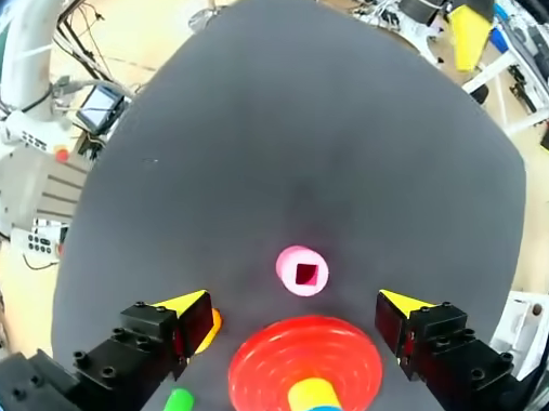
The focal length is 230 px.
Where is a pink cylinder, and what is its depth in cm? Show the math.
Pixel: (301, 267)
Edges: (291, 291), (311, 250)
Size in the image = √((311 − 291)² + (291 − 250)²) = 46 px
True size ≈ 3.4 cm
Distance = focal length × true size ÷ size in the image = 230 × 3.4 ÷ 46 = 17.0 cm
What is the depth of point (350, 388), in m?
0.187
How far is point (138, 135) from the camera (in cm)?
20.4
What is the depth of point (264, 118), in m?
0.225
